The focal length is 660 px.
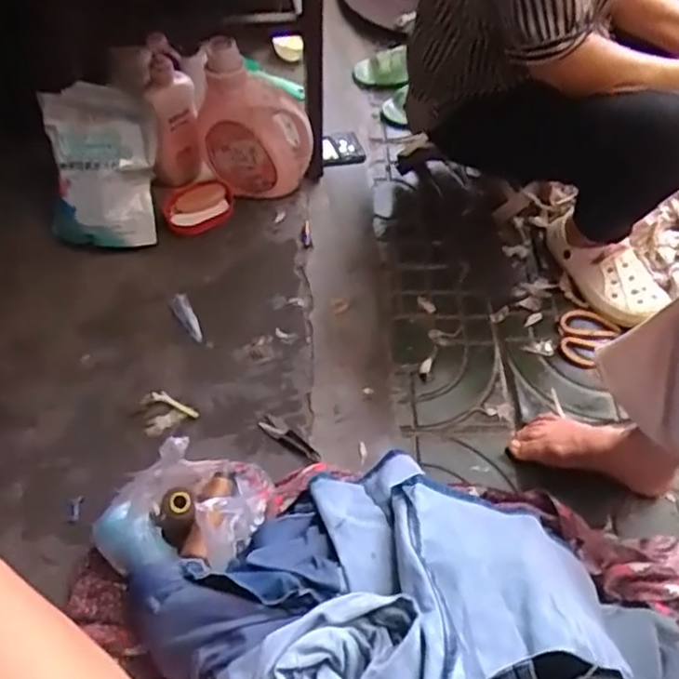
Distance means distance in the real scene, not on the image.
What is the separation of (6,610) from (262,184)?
94.6 centimetres

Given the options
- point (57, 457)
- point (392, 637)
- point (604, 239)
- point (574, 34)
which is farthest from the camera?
point (604, 239)

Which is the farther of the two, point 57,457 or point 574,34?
point 57,457

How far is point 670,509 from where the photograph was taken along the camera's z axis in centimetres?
94.0

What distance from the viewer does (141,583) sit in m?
0.749

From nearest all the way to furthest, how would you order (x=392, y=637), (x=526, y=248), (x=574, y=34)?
(x=392, y=637) < (x=574, y=34) < (x=526, y=248)

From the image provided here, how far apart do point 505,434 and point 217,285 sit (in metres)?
0.518

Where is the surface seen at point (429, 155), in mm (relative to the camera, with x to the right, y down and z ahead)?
(175, -357, 1292)

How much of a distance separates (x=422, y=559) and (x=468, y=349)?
1.594ft

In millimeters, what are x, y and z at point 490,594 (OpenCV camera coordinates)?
(142, 240, 623)

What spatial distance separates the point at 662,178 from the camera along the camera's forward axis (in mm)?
888

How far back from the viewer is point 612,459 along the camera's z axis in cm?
90.9

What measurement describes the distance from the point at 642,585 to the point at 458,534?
0.307 metres

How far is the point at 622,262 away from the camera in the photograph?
1085 mm

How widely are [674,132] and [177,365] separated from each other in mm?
743

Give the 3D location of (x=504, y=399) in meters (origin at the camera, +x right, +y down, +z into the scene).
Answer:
(0.255, 0.093, 1.025)

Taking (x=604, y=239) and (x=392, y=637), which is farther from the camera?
(x=604, y=239)

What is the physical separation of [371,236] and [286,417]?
355mm

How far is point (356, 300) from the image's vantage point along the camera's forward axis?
107.2cm

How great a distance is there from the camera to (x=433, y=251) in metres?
1.184

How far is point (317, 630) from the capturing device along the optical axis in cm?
57.1

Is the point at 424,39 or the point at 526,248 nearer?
the point at 424,39

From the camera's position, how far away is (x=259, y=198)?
1169 millimetres
